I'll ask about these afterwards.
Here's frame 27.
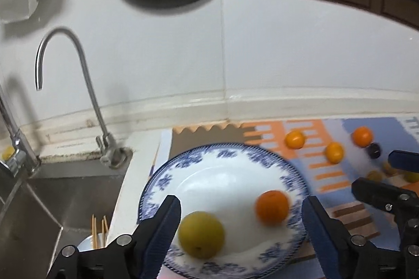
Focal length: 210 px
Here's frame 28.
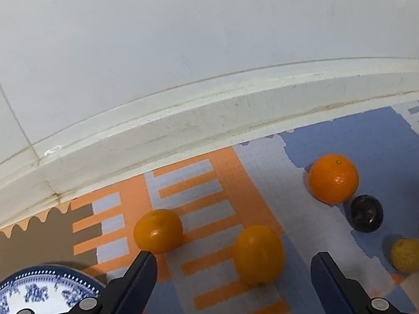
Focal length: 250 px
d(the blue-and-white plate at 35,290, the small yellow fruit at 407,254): 27 cm.
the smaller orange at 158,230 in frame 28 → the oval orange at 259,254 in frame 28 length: 7 cm.
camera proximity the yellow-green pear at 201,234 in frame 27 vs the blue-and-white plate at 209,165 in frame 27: The yellow-green pear.
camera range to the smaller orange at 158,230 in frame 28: 15 cm.
